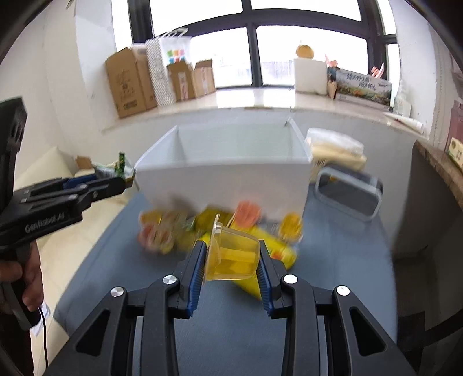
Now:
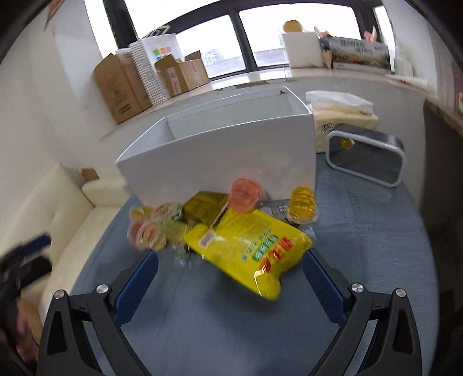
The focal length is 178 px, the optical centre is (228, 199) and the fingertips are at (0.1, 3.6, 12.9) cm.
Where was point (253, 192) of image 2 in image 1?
[254, 213]
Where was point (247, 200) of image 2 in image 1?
[249, 219]
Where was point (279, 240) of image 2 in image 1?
[272, 253]
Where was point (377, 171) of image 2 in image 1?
[357, 204]
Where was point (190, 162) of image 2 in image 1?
[204, 182]
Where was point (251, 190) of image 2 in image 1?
[253, 212]
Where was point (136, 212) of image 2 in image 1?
[147, 216]
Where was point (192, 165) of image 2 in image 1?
[206, 184]
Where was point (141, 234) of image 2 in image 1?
[152, 236]
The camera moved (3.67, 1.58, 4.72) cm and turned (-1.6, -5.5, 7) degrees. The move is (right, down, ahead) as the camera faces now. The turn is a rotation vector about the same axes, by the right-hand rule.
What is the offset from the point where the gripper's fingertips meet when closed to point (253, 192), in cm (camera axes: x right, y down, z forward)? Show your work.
Match in image 1: (254, 213)
Lens distortion: small
With the camera's turn undone = (254, 213) rotated by (1.6, 5.5, -7) degrees = (273, 204)
Parallax in x = 273 - 253 = 20 px
Pixels from centre = 273 - 228 = 45 px
Depth = (focal length × move right - pixels from centre × move ahead) / parallax = (178 × 3.67 - 45 × 4.72) / 20 = (653.26 - 212.4) / 20 = 440.86 / 20 = 22.0 cm
Right of the camera = (x - centre x) × depth / focal length = (253 - 228) × 22.0 / 178 = 3.1 cm
Down from the camera = (y - centre y) × depth / focal length = (192 - 199) × 22.0 / 178 = -0.9 cm
From the fingertips = (right, down, depth) - fingertips = (3.1, -0.9, 22.0) - (0.1, 3.6, 12.9) = (3.0, -4.5, 9.1) cm
Between the fingers? no
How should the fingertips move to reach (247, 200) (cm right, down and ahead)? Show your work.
Match in image 1: (249, 219)
Lens distortion: small
With the camera's turn undone = (249, 219) rotated by (1.6, 5.5, -7) degrees = (268, 210)
Parallax in x = 268 - 247 = 21 px
Pixels from centre = 268 - 228 = 40 px
Depth = (focal length × move right - pixels from centre × move ahead) / parallax = (178 × 3.67 - 40 × 4.72) / 21 = (653.26 - 188.8) / 21 = 464.46 / 21 = 22.1 cm
Right of the camera = (x - centre x) × depth / focal length = (247 - 228) × 22.1 / 178 = 2.4 cm
Down from the camera = (y - centre y) × depth / focal length = (200 - 199) × 22.1 / 178 = 0.1 cm
From the fingertips = (right, down, depth) - fingertips = (2.4, 0.1, 22.1) - (0.1, 3.6, 12.9) = (2.3, -3.5, 9.2) cm
Between the fingers? no
